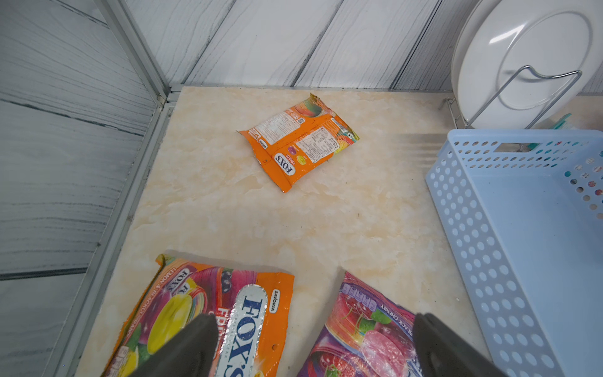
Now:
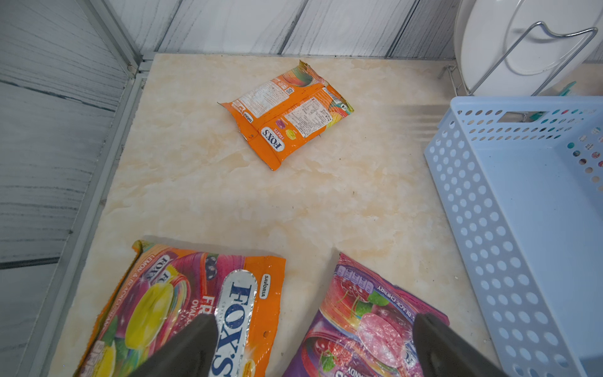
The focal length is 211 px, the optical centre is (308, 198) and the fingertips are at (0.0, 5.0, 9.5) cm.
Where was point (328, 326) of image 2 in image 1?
[333, 341]
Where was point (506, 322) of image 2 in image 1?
[506, 345]
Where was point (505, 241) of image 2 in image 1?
[501, 264]
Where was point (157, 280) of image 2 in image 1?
[178, 292]
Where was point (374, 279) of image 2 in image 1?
[378, 298]
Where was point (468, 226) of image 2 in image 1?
[467, 250]
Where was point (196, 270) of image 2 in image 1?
[212, 283]
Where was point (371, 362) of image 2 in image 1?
out of view
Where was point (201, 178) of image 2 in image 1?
[219, 198]
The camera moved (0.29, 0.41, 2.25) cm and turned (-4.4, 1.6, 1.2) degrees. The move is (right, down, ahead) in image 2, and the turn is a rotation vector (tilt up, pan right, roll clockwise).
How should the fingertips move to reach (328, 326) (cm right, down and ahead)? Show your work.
Match in image 1: (333, 341)
Lens distortion: small
Without the rotation = (333, 341) rotated by (4.4, -1.6, -1.2) degrees = (329, 318)
Parallax in y = 318 - 326 = -8 px, too small to triangulate
Depth by eye: about 20.6 cm
Right of the camera: about 2.0 cm
Down from the camera: about 11.7 cm
From the fingertips = (right, down, depth) - fingertips = (2.0, 11.7, 20.6) - (0.0, 5.0, 9.5) = (2.0, 6.7, 11.1) cm
Between the fingers? no
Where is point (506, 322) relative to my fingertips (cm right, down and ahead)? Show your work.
Match in image 1: (506, 345)
Lens distortion: small
Without the rotation = (506, 345) rotated by (4.4, -1.6, -1.2) degrees = (489, 315)
Parallax in x = 489 - 506 = -17 px
Pixels from centre = 489 - 308 = 181 px
Depth = (focal length * move right - pixels from centre * move ahead) / parallax = (211 * 0.29 - 181 * 2.25) / (-17) = (61.19 - 407.25) / (-17) = -346.06 / (-17) = 20.4 cm
Right of the camera: about 19.3 cm
Down from the camera: about 11.2 cm
From the fingertips = (right, down, depth) - fingertips = (19.3, 11.2, 20.4) - (0.0, 5.0, 9.5) = (19.3, 6.2, 10.9) cm
Between the fingers? no
